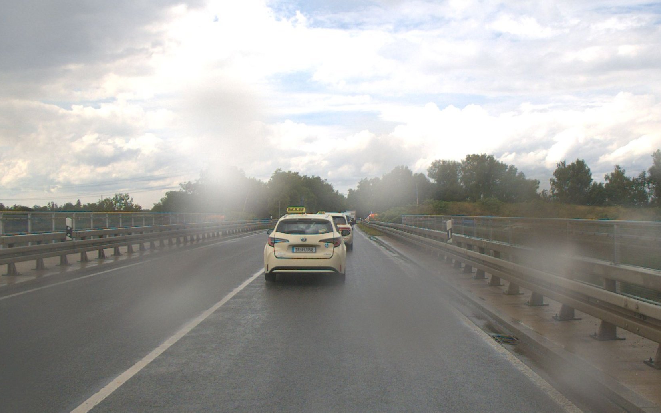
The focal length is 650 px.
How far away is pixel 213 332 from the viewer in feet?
26.7

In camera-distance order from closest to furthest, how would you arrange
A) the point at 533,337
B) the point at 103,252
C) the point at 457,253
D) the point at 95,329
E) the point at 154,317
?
the point at 533,337, the point at 95,329, the point at 154,317, the point at 457,253, the point at 103,252

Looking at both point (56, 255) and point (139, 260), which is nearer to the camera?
point (56, 255)

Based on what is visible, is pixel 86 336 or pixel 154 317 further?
pixel 154 317

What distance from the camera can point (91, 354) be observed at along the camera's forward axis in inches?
277

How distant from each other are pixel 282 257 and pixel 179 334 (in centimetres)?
517

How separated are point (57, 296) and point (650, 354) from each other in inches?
380

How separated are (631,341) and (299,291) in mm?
7090

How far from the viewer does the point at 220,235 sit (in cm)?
3823

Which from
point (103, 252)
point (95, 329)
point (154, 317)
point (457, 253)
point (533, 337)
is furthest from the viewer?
point (103, 252)

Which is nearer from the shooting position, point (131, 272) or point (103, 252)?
point (131, 272)

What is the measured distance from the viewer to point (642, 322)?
5.94 m

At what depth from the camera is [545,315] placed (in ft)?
29.5

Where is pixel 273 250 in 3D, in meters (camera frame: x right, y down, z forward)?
(-1.16, 0.85, 13.12)

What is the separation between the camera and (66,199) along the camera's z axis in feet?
54.6

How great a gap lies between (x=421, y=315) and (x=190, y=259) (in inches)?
490

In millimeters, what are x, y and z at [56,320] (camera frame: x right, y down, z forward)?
(-3761, 1499, 8981)

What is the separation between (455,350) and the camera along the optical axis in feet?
23.3

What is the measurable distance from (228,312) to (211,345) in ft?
8.21

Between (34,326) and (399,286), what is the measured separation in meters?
7.21

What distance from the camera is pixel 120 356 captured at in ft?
22.2

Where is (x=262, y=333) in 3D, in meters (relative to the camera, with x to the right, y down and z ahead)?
(-0.86, 1.53, 8.15)

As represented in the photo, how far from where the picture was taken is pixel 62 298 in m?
11.3
